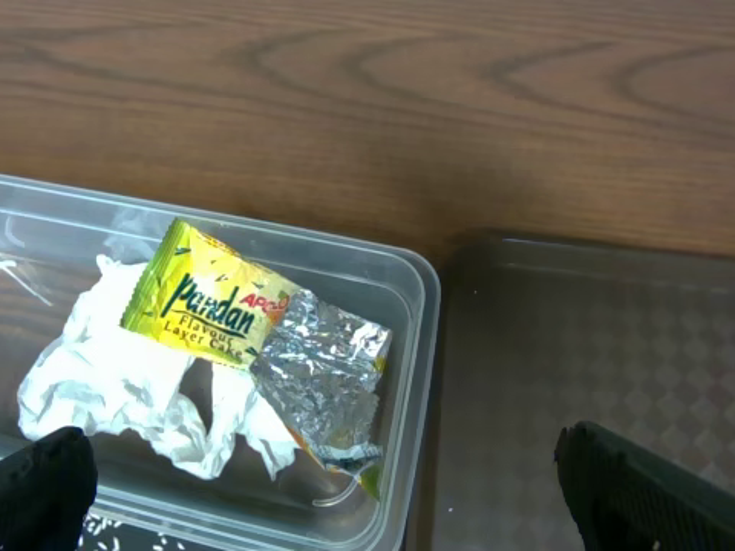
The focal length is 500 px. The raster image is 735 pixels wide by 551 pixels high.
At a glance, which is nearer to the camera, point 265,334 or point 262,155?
point 265,334

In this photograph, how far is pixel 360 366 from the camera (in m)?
0.245

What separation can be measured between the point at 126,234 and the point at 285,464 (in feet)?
0.514

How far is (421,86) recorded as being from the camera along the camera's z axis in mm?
389

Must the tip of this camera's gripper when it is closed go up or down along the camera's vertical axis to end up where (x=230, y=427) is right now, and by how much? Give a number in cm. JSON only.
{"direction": "down", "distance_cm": 5.1}

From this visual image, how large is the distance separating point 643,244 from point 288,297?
0.788ft

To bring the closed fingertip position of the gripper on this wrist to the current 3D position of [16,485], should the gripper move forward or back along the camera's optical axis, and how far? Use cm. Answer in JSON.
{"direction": "back", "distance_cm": 2.6}

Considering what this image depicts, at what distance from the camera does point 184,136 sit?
36.6cm

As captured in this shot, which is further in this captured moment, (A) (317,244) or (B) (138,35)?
(B) (138,35)

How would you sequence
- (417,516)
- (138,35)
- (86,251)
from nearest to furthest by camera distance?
(417,516) < (86,251) < (138,35)

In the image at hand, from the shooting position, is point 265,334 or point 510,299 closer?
point 265,334

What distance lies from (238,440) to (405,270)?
5.80 inches

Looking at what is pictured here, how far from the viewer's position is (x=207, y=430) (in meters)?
0.278

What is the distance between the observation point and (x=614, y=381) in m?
0.300

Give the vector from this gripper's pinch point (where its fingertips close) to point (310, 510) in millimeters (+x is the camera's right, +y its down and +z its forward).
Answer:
(-23, 96, 178)

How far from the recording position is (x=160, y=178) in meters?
0.351

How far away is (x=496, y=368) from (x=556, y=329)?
0.148 feet

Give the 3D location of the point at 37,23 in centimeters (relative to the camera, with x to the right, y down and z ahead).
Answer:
(-29.4, -22.5, 41.4)

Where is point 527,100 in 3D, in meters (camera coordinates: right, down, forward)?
(0.119, -0.132, 0.384)

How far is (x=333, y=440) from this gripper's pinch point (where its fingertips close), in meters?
0.125

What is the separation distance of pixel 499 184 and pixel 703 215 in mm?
133

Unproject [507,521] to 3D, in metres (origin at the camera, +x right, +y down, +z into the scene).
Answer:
(0.073, 0.130, 0.269)

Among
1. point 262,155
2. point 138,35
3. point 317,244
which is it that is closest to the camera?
point 317,244

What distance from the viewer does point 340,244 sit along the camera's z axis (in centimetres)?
22.4

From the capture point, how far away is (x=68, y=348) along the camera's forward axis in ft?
0.836

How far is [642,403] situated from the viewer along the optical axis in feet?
0.971

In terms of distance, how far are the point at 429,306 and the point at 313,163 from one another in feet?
0.603
